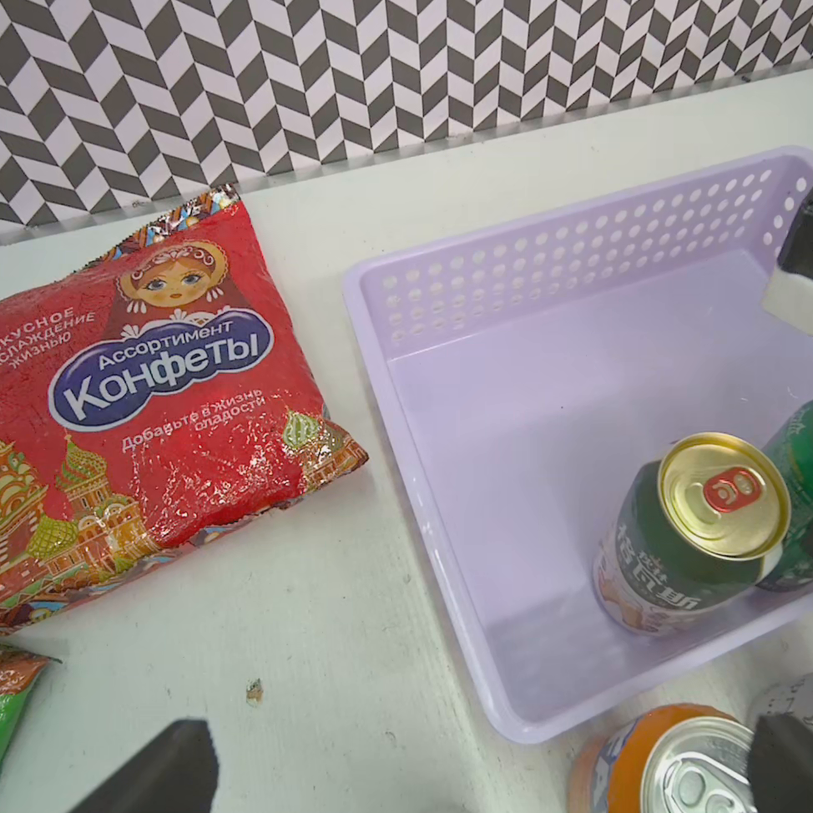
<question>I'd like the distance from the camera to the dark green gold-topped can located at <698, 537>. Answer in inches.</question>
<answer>About 9.3 in</answer>
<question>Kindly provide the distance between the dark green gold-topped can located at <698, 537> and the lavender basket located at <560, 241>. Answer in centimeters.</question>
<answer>About 21.7 cm</answer>
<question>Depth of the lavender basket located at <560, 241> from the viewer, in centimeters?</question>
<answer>About 38.4 cm</answer>
